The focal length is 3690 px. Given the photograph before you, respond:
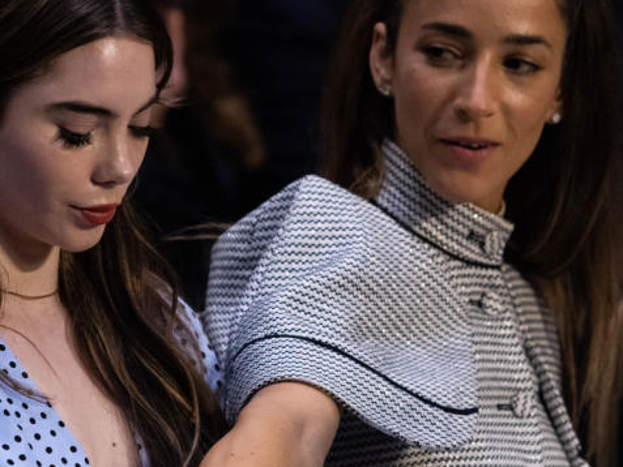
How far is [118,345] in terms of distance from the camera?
365 cm

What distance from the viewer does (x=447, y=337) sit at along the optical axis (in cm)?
384

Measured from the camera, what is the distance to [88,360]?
11.8 ft

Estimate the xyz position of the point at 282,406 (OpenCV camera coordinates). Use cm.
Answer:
(-3, 16, 336)

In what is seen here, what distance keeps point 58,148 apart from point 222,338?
580 mm

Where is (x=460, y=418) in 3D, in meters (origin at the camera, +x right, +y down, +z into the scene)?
(0.15, 0.18, 3.69)

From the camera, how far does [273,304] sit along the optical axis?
11.7 feet

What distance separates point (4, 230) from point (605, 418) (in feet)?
3.83

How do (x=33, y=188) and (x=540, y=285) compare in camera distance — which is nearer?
(x=33, y=188)

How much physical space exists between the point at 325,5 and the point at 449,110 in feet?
13.1

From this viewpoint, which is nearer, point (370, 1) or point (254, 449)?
point (254, 449)

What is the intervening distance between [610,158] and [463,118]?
1.32 feet

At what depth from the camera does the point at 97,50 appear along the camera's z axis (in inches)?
132

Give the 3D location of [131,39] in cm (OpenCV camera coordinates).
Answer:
(-17, -18, 342)

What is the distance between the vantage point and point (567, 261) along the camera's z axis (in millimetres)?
4236

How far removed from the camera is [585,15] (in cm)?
408

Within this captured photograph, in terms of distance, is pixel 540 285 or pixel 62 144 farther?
pixel 540 285

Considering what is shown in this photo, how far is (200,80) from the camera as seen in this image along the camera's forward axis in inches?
297

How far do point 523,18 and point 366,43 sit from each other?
0.28 meters

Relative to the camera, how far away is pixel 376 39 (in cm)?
408

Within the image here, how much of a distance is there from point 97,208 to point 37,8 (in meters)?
0.20
